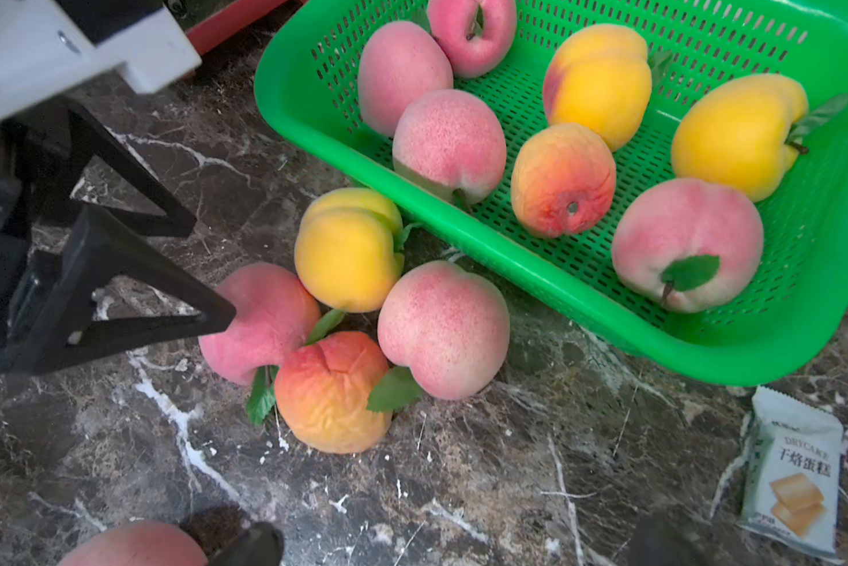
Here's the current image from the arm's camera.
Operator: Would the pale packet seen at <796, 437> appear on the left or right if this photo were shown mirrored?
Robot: Left
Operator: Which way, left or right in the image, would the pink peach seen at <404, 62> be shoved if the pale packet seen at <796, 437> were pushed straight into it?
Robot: Left
